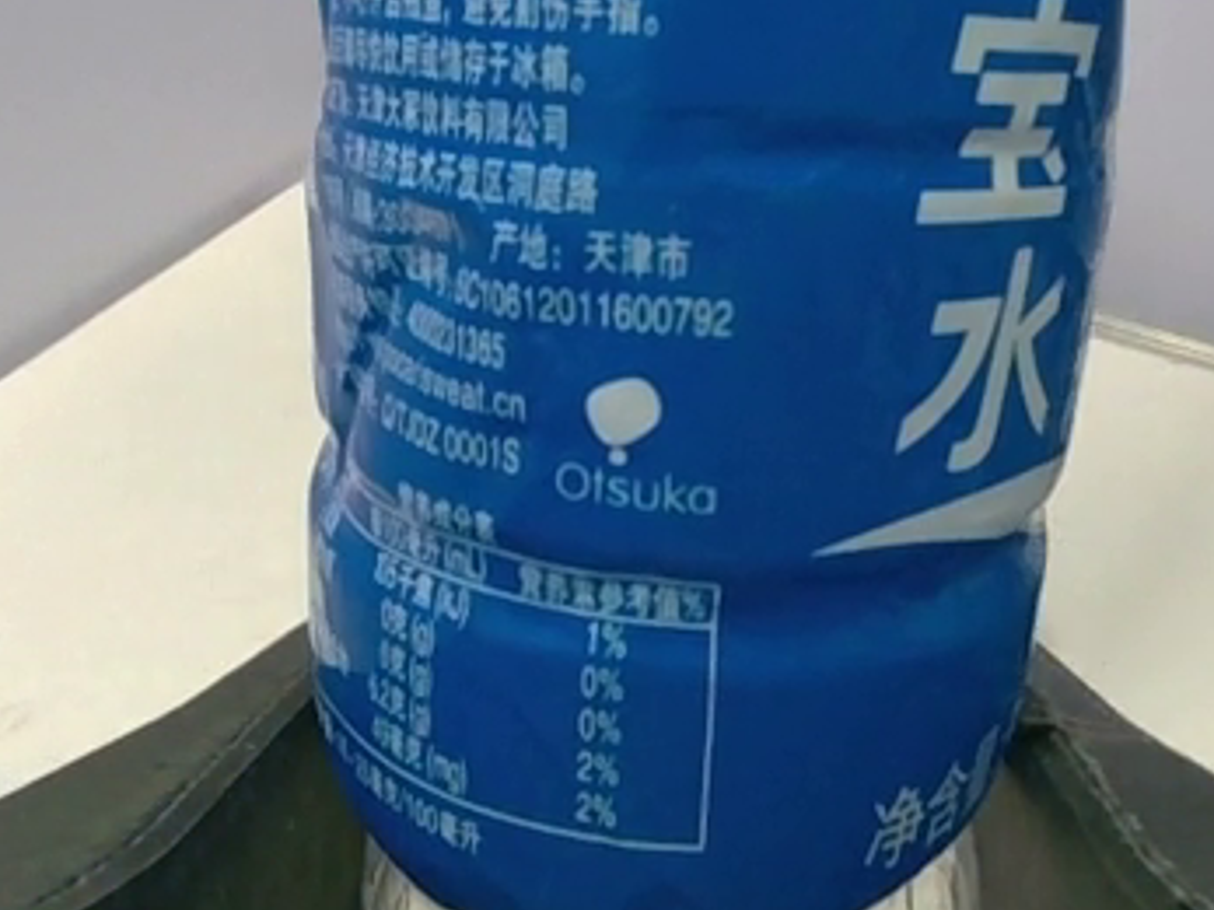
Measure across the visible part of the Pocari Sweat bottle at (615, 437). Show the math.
Physical span ~ 4.6 cm
Opposite edges: (330, 437), (1065, 437)
Span in pixels = 1065 - 330 = 735 px
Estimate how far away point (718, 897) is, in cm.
9.1
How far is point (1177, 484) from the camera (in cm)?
78.6
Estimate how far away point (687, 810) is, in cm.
8.9
